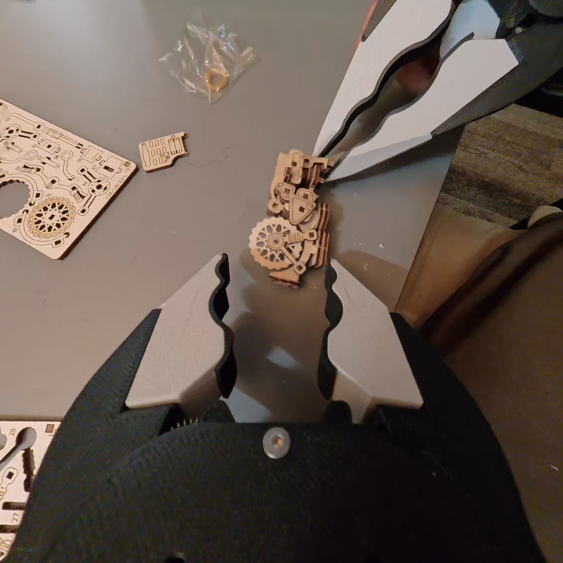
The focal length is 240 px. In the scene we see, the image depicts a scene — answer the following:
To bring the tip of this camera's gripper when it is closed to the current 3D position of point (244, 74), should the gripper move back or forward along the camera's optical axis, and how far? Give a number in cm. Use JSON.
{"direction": "forward", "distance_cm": 5.9}

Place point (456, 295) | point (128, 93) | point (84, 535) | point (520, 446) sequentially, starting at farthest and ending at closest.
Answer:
point (128, 93) → point (456, 295) → point (520, 446) → point (84, 535)

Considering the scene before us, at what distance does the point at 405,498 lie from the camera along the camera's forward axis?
0.043 m

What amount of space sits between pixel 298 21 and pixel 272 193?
0.210 metres

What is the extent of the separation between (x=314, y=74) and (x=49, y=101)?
0.234 m

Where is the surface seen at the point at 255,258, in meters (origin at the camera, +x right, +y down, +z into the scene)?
(-0.016, -0.014, 0.148)

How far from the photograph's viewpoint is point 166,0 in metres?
0.240

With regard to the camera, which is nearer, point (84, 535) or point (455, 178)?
point (84, 535)

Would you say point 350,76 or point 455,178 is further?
point 455,178

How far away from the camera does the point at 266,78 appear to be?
0.688 feet

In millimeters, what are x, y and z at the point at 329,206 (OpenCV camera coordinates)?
(35, -55, 175)

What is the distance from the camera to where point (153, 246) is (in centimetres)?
16.8

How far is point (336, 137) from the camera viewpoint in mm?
147

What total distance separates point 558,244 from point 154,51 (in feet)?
1.198

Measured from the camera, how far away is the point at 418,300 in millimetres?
196

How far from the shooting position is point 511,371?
0.130m

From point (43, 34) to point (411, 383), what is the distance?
16.18 inches

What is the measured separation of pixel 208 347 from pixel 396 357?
5.9 centimetres

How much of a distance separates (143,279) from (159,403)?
0.400 feet

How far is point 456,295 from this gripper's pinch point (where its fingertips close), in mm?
140

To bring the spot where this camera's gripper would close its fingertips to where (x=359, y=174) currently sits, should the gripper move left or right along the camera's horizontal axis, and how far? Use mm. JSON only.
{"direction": "right", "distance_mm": 60}

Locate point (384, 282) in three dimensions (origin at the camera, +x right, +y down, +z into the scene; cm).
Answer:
(6.9, 0.0, 15.9)

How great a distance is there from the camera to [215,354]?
0.242 feet

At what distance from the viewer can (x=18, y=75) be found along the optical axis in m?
0.214

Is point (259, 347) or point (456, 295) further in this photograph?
point (456, 295)

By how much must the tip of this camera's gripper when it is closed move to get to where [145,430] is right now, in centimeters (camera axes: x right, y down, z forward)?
(-3.2, 4.9, -9.7)

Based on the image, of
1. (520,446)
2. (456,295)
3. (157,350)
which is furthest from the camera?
(456,295)
